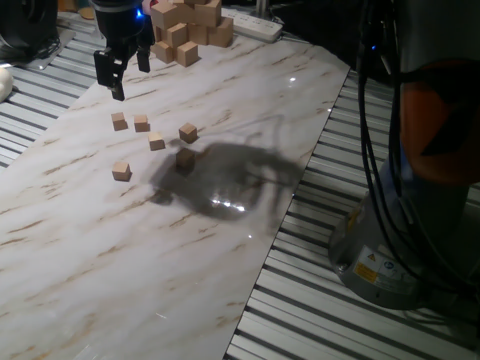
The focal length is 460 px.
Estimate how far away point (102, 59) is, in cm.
72.8
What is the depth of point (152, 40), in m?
0.83
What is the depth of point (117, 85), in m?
0.78
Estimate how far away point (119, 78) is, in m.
0.77
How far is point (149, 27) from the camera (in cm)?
80.7
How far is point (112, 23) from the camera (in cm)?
70.9
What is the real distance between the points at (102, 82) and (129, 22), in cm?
10.8
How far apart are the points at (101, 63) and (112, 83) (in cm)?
3.7
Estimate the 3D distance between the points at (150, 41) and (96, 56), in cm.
13.7
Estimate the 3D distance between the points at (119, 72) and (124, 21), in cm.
8.8
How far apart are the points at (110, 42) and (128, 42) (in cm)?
3.7
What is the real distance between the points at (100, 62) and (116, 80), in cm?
4.5
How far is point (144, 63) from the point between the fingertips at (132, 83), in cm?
4.6
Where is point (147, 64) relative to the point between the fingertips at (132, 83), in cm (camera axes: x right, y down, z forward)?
2.6, -3.7, 1.0
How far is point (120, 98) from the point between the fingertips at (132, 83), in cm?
5.0
